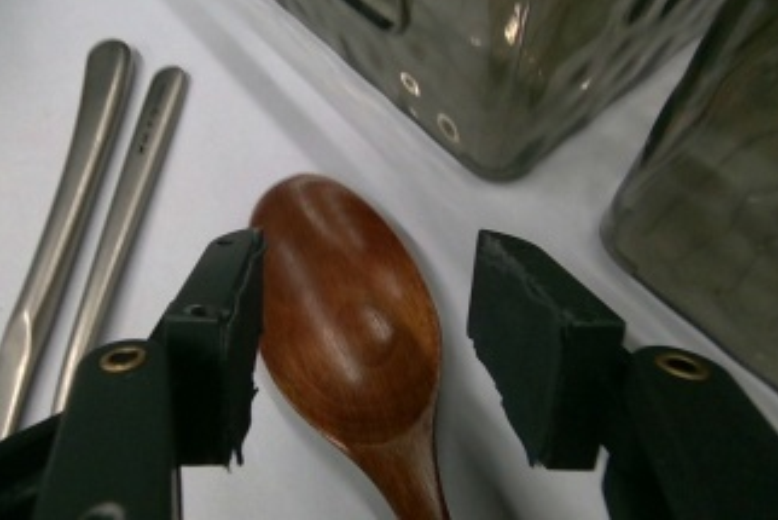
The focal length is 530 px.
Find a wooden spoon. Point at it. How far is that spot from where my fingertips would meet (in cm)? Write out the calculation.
Where the fingertips would meet: pixel (357, 260), depth ≈ 11.2 cm
Wooden spoon: pixel (349, 344), depth ≈ 9.7 cm
Ahead = object depth − fingertip depth = 9.7 − 11.2 = -1.5 cm
Right of the fingertips ≈ -0.3 cm
Down from the fingertips ≈ 1.5 cm
Straight-line distance = √(ahead² + right² + down²) = √((-1.5)² + (-0.3)² + 1.5²) = 2.1 cm
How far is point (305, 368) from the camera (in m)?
0.099
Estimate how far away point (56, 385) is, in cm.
13.7
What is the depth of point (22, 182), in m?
0.175
